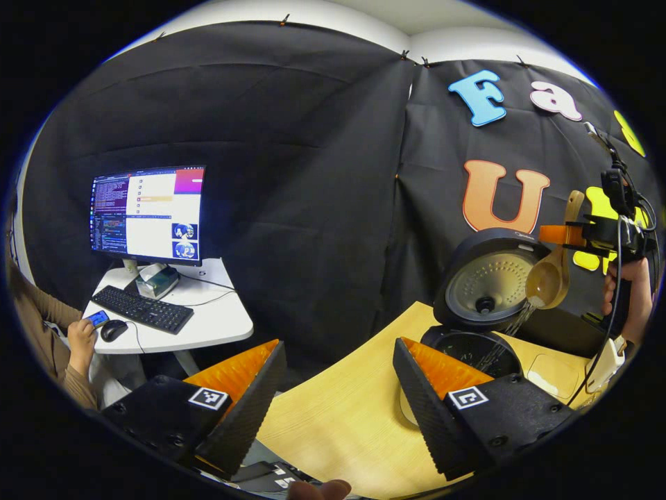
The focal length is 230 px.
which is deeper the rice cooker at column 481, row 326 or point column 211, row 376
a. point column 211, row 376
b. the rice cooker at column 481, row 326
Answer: b
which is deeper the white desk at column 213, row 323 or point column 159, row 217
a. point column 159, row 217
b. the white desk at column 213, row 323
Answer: b
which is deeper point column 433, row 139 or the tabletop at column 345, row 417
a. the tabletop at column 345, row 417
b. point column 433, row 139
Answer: b
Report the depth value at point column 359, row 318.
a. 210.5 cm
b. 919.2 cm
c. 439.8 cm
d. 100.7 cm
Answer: d
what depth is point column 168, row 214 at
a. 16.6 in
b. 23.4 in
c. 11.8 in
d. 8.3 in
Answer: a
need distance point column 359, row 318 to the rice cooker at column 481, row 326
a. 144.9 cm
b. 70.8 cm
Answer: b
